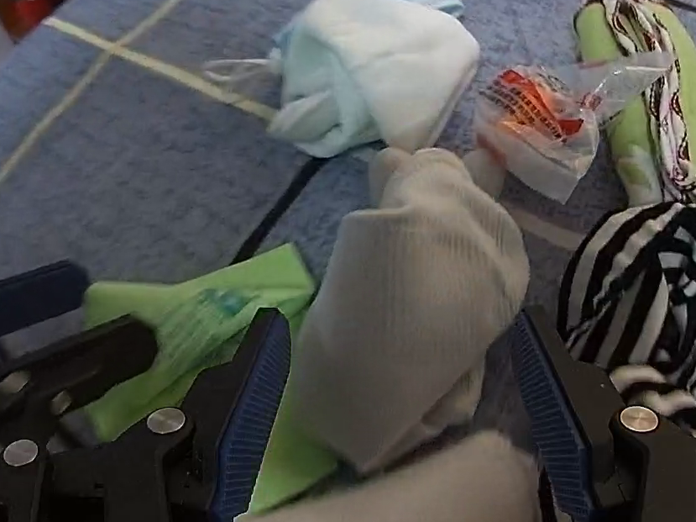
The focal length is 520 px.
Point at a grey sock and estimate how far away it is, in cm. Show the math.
Pixel: (416, 271)
Endpoints: (324, 274), (485, 352)
Apparent size = √((485 - 324)² + (352 - 274)²) = 179 px
Real size ≈ 4.8 cm
Distance from the camera = focal length · real size / apparent size = 520 · 4.8 / 179 = 13.9 cm
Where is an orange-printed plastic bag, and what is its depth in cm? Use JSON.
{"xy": [534, 119], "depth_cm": 16.1}
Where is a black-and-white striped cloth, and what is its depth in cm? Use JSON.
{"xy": [668, 279], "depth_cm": 13.4}
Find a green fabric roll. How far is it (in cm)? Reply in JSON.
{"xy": [660, 111], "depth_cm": 15.8}
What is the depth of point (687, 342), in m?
0.126
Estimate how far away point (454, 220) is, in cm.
13.2
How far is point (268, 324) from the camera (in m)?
0.108
